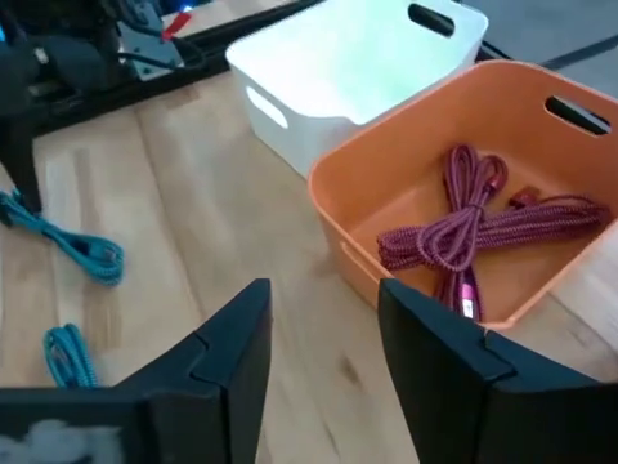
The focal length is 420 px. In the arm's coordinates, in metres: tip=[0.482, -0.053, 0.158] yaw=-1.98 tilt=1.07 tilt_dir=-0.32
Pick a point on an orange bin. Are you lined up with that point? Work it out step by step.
Orange bin: pixel (375, 181)
Where the gripper would land if it went straight down: (360, 449)
Gap right in the picture ≈ 0.029 m
Gap up in the picture ≈ 0.170 m
Picture right, in the arm's axes = (cos(yaw), sin(yaw)) = (cos(-1.98), sin(-1.98)) = (-0.398, -0.917)
Picture up, in the arm's axes = (-sin(yaw), cos(yaw)) = (0.917, -0.398)
Move = gap right × picture right + gap up × picture up = 0.029 × (-0.398, -0.917) + 0.170 × (0.917, -0.398) = (0.144, -0.094) m
Goal = tip + move = (0.482, -0.053) + (0.144, -0.094) = (0.626, -0.147) m
Length of the move = √(0.144² + (-0.094)²) = 0.172 m
Lined up (within 0.02 m)? 0.172 ≥ 0.02, so no
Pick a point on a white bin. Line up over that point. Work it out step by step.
White bin: pixel (340, 62)
Where the gripper would land if it went straight down: (360, 449)
Gap right in the picture ≈ 0.015 m, after correcting for the viewing angle (in raw pixels, the point is left of the landing spot)
Gap up in the picture ≈ 0.364 m
Picture right, in the arm's axes = (cos(yaw), sin(yaw)) = (cos(-1.98), sin(-1.98)) = (-0.398, -0.917)
Picture up, in the arm's axes = (-sin(yaw), cos(yaw)) = (0.917, -0.398)
Move = gap right × picture right + gap up × picture up = 0.015 × (-0.398, -0.917) + 0.364 × (0.917, -0.398) = (0.328, -0.159) m
Goal = tip + move = (0.482, -0.053) + (0.328, -0.159) = (0.810, -0.212) m
Length of the move = √(0.328² + (-0.159)²) = 0.365 m
Lined up before the move (within 0.02 m)? 0.365 ≥ 0.02, so no
